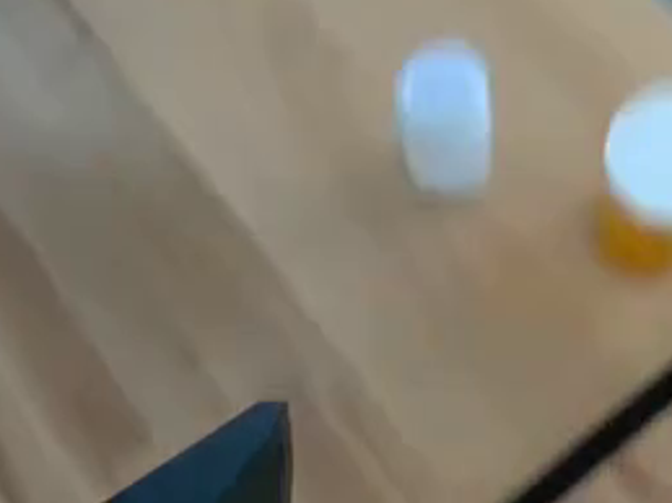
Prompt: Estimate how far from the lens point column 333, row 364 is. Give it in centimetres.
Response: The depth is 46.8 cm.

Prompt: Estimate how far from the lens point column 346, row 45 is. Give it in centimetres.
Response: That's 35.8 cm.

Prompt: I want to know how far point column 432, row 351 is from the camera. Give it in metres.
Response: 0.311 m or so.

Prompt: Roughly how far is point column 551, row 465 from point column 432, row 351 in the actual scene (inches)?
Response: roughly 2.3 in

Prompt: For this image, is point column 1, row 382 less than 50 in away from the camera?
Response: Yes

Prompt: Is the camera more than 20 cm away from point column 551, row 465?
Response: Yes

